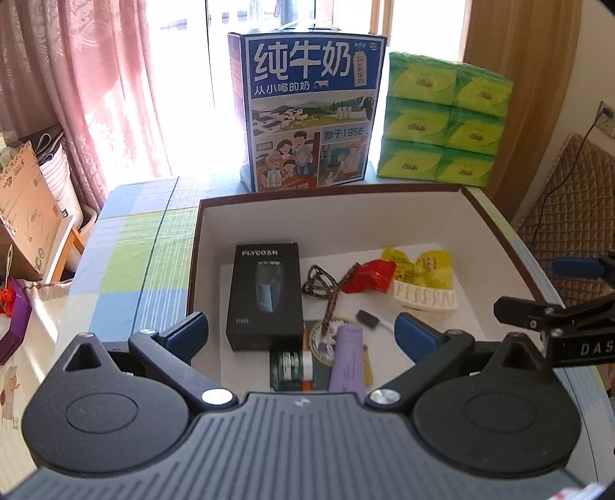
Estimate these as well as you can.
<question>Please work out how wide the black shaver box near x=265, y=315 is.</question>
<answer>About 76 mm</answer>
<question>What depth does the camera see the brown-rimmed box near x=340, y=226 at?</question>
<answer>About 362 mm</answer>
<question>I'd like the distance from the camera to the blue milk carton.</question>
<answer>About 359 mm</answer>
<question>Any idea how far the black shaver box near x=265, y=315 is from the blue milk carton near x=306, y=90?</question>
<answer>About 299 mm</answer>
